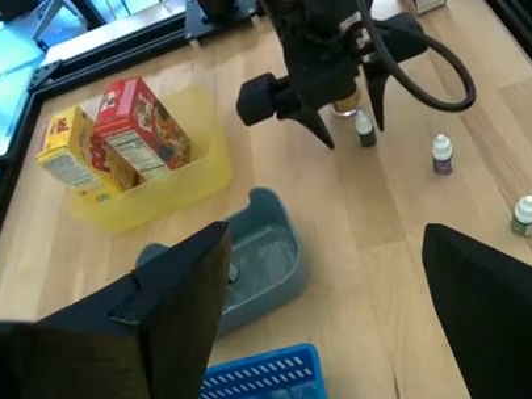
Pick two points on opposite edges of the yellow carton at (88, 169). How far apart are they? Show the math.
Actual size ~ 10.6 cm
Edges: (48, 122), (112, 197)
Size in the image = sqrt((112 - 48)**2 + (197 - 122)**2) = 99 px
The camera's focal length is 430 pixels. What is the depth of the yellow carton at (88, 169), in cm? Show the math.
Depth = focal length * actual size / size in the image = 430 * 10.6 / 99 = 46.0 cm
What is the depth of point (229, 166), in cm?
49.1
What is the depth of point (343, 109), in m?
0.497
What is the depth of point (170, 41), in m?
0.701
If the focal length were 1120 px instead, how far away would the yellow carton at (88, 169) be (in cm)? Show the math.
Depth = focal length * actual size / size in the image = 1120 * 10.6 / 99 = 119.9 cm
